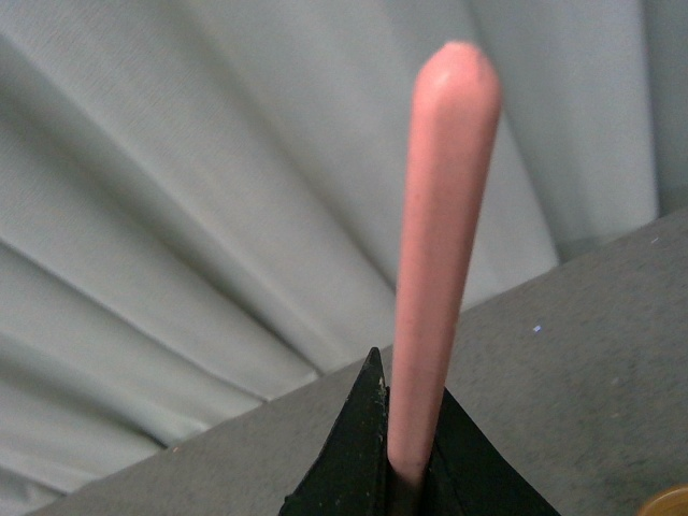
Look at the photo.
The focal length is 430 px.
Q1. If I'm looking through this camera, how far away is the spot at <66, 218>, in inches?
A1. 12.8 inches

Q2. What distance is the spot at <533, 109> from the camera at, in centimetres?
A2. 37.2 centimetres

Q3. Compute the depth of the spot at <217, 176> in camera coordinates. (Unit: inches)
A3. 12.5 inches

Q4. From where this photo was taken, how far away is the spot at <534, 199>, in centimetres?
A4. 41.3 centimetres

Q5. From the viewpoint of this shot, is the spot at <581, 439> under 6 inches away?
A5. no

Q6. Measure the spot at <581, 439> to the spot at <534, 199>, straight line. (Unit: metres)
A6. 0.217 metres

